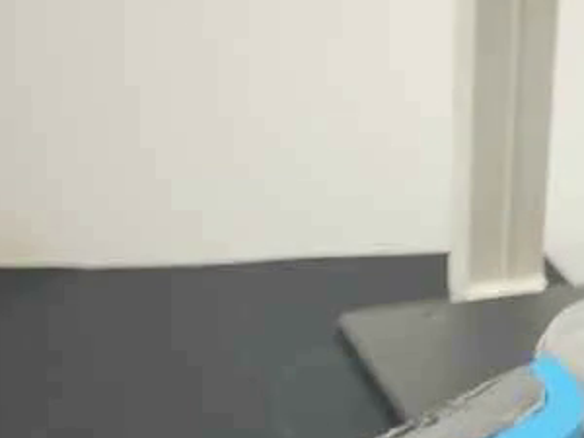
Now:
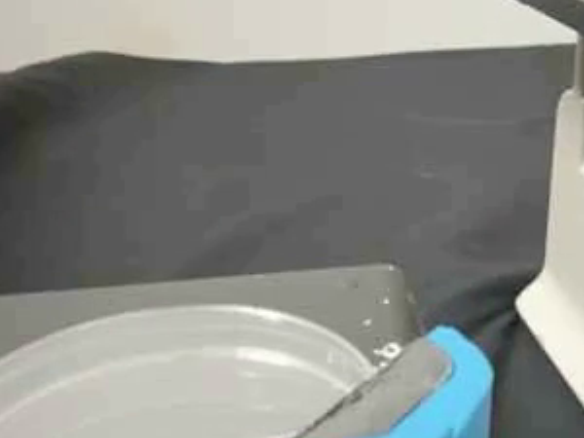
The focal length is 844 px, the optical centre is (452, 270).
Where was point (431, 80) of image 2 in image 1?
[311, 294]
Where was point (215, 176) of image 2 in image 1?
[52, 435]
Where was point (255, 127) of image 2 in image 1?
[111, 360]
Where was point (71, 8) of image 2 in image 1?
out of view
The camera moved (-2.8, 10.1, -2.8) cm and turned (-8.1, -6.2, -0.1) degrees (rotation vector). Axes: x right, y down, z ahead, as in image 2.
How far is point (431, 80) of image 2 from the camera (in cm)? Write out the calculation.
Match in image 1: (311, 294)
Lens distortion: small
Corrected for the turn = (311, 294) rotated by (8.1, 6.2, 0.1) degrees = (403, 174)
Shift in y = 174 - 80 = 94 px
Pixels from centre = 174 - 270 = -96 px
Depth = (focal length * move down - pixels from centre * move ahead) / shift = (844 * 10.1 - (-96) * (-2.8)) / 94 = (8524.4 - 268.8) / 94 = 8255.6 / 94 = 87.8 cm
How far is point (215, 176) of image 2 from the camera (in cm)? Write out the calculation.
Match in image 1: (52, 435)
Lens distortion: small
Corrected for the turn = (52, 435) rotated by (8.1, 6.2, 0.1) degrees = (164, 309)
Shift in y = 309 - 176 = 133 px
Pixels from centre = 309 - 270 = 39 px
Depth = (focal length * move down - pixels from centre * move ahead) / shift = (844 * 10.1 - 39 * (-2.8)) / 133 = (8524.4 - (-109.2)) / 133 = 8633.6 / 133 = 64.9 cm
